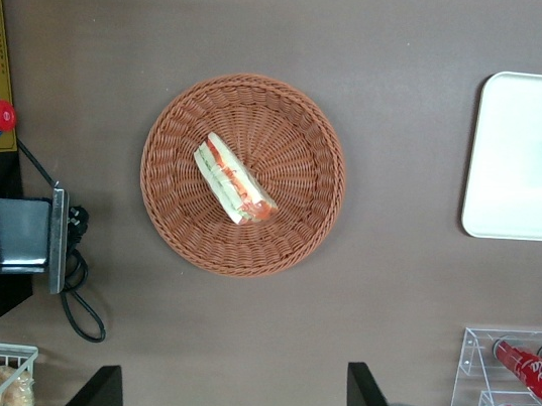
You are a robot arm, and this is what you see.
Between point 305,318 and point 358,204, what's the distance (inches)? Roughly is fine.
9 in
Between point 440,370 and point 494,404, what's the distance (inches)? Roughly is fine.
4 in
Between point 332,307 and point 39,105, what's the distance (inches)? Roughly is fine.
22 in
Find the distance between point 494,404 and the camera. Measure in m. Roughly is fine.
0.65 m
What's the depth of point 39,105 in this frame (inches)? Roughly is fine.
24 in
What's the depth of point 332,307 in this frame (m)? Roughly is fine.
0.66 m
